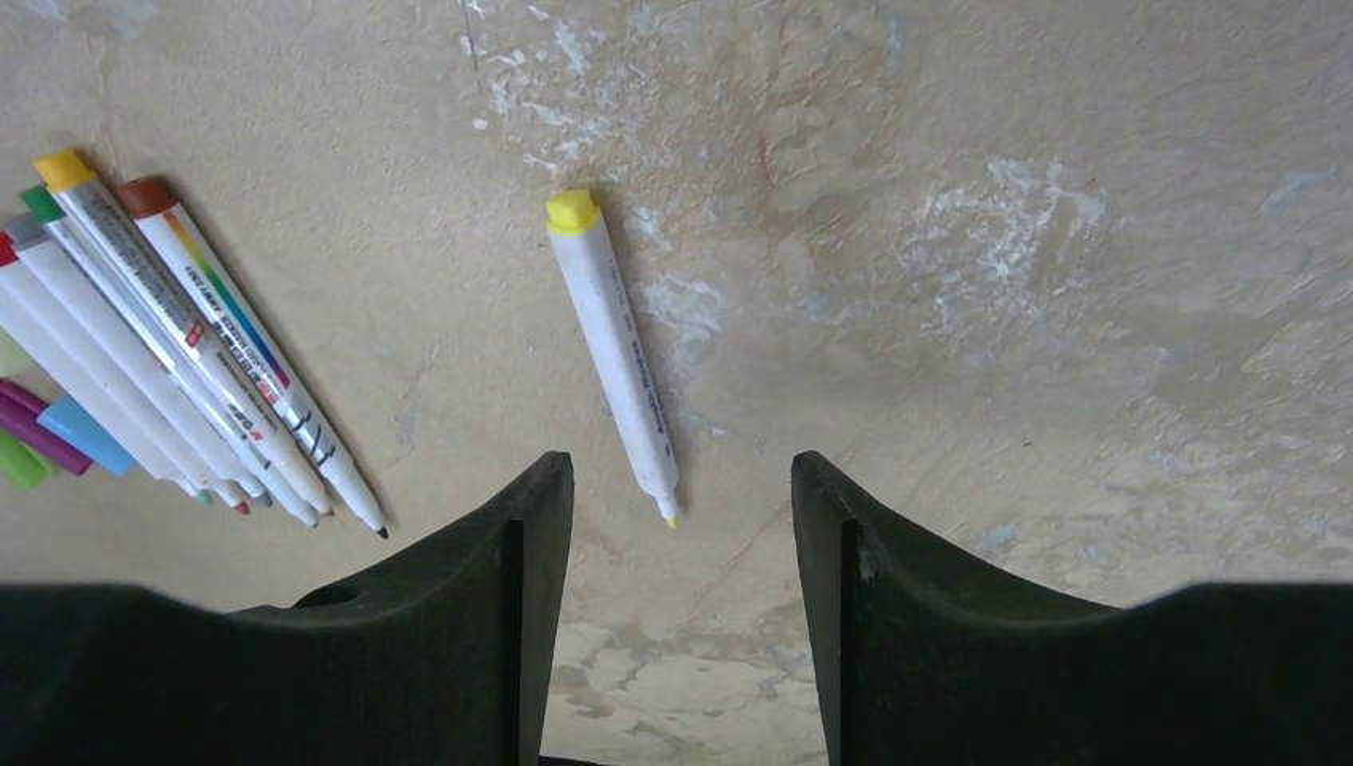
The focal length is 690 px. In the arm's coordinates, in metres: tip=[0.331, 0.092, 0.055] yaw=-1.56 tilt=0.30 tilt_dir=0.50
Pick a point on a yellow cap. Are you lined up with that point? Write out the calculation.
Yellow cap: pixel (575, 214)
Spot straight below the gripper: (707, 355)
Offset right in the image ≈ -0.029 m
Offset up in the image ≈ 0.042 m
Image right, in the arm's axes = (cos(yaw), sin(yaw)) = (cos(-1.56), sin(-1.56)) = (0.011, -1.000)
Image up, in the arm's axes = (-sin(yaw), cos(yaw)) = (1.000, 0.011)
Move = offset right * image right + offset up * image up = -0.029 * (0.011, -1.000) + 0.042 * (1.000, 0.011) = (0.042, 0.029) m
Target = tip + move = (0.331, 0.092) + (0.042, 0.029) = (0.373, 0.121) m
Length of the move = sqrt(0.042^2 + 0.029^2) = 0.051 m
Lined up (within 0.02 m)? 0.051 >= 0.02, so no
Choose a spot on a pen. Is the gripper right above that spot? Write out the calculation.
Pen: pixel (157, 211)
Spot straight below the gripper: (707, 355)
Offset right in the image ≈ -0.138 m
Offset up in the image ≈ 0.038 m
Image right, in the arm's axes = (cos(yaw), sin(yaw)) = (cos(-1.56), sin(-1.56)) = (0.011, -1.000)
Image up, in the arm's axes = (-sin(yaw), cos(yaw)) = (1.000, 0.011)
Move = offset right * image right + offset up * image up = -0.138 * (0.011, -1.000) + 0.038 * (1.000, 0.011) = (0.036, 0.138) m
Target = tip + move = (0.331, 0.092) + (0.036, 0.138) = (0.367, 0.230) m
Length of the move = sqrt(0.036^2 + 0.138^2) = 0.143 m
Lined up (within 0.02 m)? 0.143 >= 0.02, so no
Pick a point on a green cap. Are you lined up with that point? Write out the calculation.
Green cap: pixel (35, 195)
Spot straight below the gripper: (707, 355)
Offset right in the image ≈ -0.169 m
Offset up in the image ≈ 0.042 m
Image right, in the arm's axes = (cos(yaw), sin(yaw)) = (cos(-1.56), sin(-1.56)) = (0.011, -1.000)
Image up, in the arm's axes = (-sin(yaw), cos(yaw)) = (1.000, 0.011)
Move = offset right * image right + offset up * image up = -0.169 * (0.011, -1.000) + 0.042 * (1.000, 0.011) = (0.040, 0.169) m
Target = tip + move = (0.331, 0.092) + (0.040, 0.169) = (0.371, 0.261) m
Length of the move = sqrt(0.040^2 + 0.169^2) = 0.174 m
Lined up (within 0.02 m)? 0.174 >= 0.02, so no
